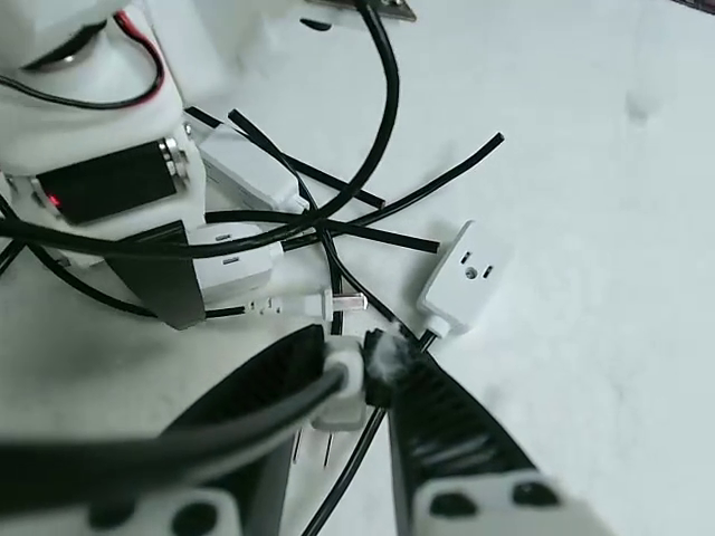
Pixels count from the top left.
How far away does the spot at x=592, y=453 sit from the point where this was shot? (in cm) 22.5cm.
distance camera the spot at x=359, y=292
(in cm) 23.8cm.
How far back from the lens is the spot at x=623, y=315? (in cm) 25.5cm.
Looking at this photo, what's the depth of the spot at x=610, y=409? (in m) 0.235m.
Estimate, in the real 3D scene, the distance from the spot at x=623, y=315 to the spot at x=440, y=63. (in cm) 17.9cm.
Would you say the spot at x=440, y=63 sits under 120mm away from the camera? No.
